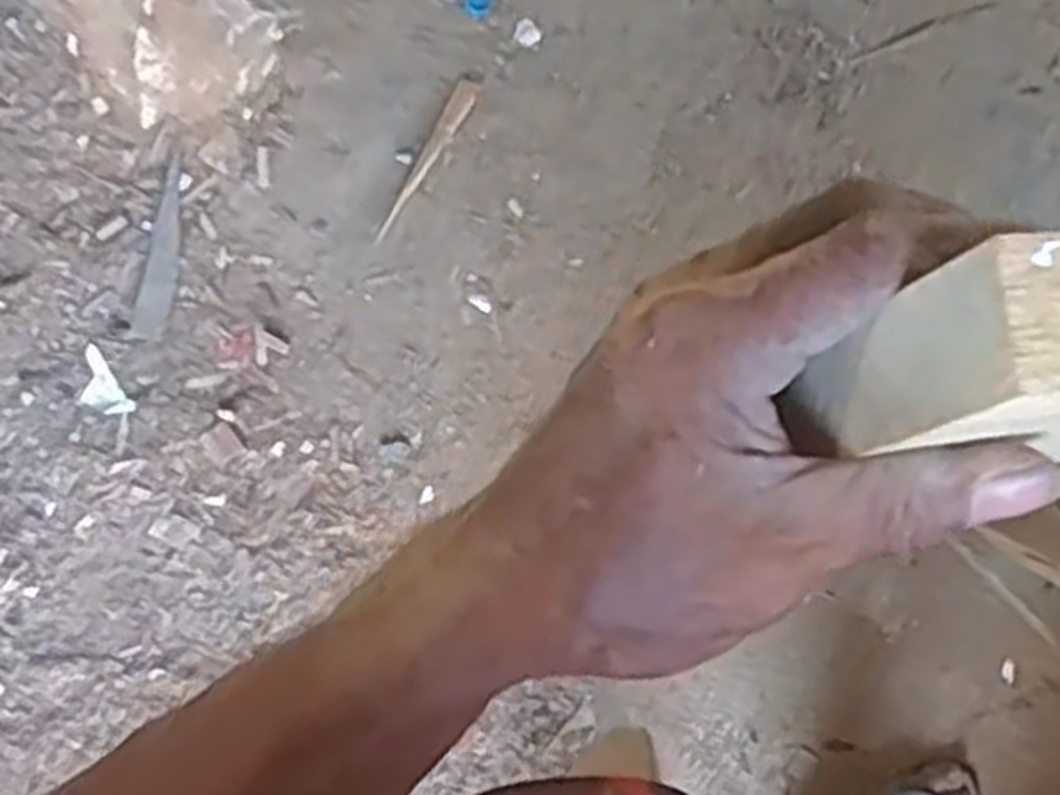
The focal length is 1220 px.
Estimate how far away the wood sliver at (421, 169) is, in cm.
144.3
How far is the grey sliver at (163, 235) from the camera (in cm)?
141.1
